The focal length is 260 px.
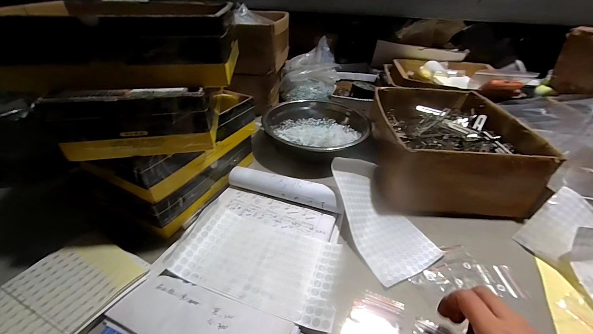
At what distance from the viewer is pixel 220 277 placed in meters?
0.353

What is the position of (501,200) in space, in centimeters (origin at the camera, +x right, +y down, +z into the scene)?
(36.0, 5.9, 46.2)

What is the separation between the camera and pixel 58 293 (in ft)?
0.998

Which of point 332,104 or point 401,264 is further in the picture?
point 332,104

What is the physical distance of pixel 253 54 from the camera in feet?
2.231

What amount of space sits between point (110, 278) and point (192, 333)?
12.4 centimetres

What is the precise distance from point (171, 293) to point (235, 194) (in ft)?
0.617

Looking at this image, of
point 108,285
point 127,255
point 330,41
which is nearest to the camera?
point 108,285

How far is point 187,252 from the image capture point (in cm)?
36.8

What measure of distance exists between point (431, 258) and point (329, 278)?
165mm

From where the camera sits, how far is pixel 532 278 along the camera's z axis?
37.6 centimetres

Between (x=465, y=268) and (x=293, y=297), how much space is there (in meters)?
0.257

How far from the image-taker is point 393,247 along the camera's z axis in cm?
40.5

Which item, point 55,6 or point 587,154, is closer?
point 55,6

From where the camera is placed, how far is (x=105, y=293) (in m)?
0.309

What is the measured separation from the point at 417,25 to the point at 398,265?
0.762 meters

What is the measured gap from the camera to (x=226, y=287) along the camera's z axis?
341 millimetres

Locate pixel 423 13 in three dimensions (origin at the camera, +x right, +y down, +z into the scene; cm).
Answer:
(38.6, -46.5, 79.8)

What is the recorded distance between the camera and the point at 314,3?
0.785 metres

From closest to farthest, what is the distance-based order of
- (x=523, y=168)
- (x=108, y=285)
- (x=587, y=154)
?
(x=108, y=285) < (x=523, y=168) < (x=587, y=154)

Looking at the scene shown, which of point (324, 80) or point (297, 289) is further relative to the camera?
point (324, 80)

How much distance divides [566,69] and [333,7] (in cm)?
59.9

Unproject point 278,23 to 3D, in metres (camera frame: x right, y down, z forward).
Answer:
(-0.045, -0.348, 0.640)
